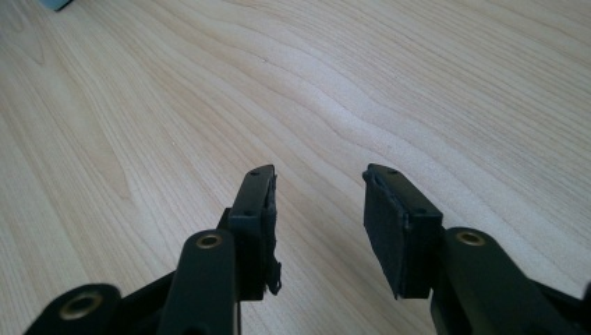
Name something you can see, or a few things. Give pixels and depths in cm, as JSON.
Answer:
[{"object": "bare table", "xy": [418, 84], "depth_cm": 16.1}]

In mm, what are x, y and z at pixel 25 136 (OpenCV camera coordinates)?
(-179, -21, 200)

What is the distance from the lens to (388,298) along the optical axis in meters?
0.128

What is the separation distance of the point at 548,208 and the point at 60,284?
9.36 inches

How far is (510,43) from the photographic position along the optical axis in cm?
16.0

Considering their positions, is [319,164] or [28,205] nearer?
[319,164]

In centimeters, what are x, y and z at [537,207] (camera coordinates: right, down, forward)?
(10.5, 1.7, 13.0)

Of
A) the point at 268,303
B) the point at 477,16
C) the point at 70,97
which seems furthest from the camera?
the point at 70,97

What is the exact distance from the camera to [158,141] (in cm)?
17.8

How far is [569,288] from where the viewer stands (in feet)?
0.388

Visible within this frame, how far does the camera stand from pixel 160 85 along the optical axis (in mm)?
193

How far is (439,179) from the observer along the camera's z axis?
0.465 ft

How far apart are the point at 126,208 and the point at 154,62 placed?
100mm

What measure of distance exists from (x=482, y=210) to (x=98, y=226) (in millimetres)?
195

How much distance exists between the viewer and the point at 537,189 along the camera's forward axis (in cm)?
13.3

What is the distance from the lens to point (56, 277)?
0.160 m

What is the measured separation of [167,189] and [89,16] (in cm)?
17.0

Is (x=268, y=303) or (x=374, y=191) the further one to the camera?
(x=268, y=303)
